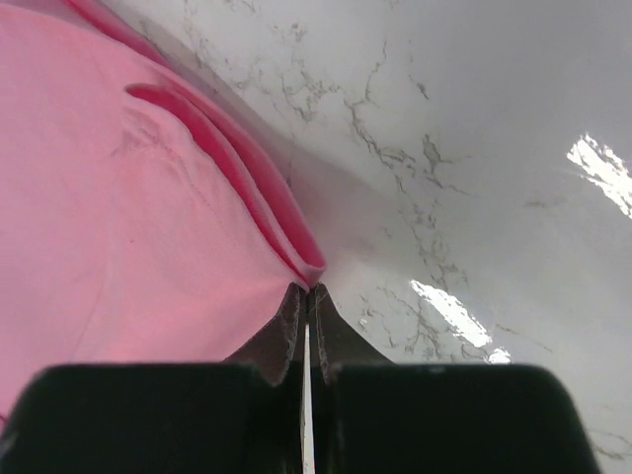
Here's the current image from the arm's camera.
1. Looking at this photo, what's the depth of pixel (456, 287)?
15 cm.
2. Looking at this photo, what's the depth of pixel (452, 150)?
14 cm.
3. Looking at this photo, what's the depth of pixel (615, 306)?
13 cm.
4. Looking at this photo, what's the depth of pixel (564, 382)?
14 cm.
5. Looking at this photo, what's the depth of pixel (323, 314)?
11 cm.
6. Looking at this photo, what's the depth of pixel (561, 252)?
13 cm.
